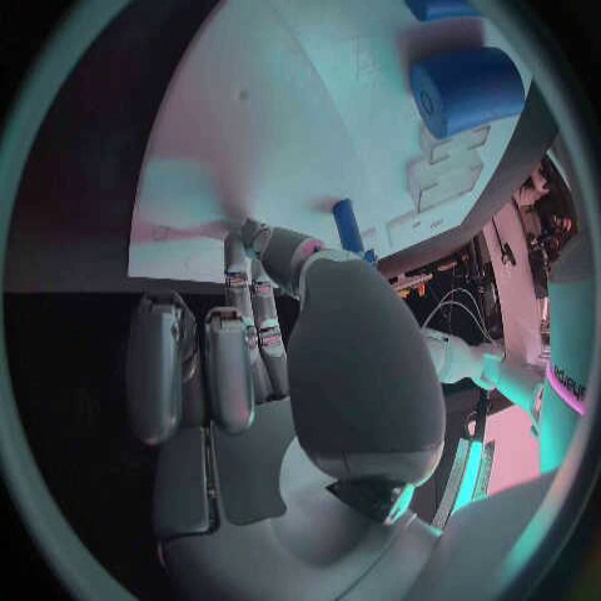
**How much distance separates the camera from the board @ (249, 125), in m? No need to be exact.**
0.06

**Now find how far the board @ (249, 125) is from the spot at (173, 226). Use m. No need to be exact.**
0.09

**dist the peg @ (348, 226) to the spot at (329, 237), in m? No need to be exact.**
0.08

**Find the distance between the peg @ (348, 226) and the camera. Use m. No need to be exact.**
0.12

**For this image, determine the depth of the spot at (329, 237). Use m. No need to be exact.**
0.20

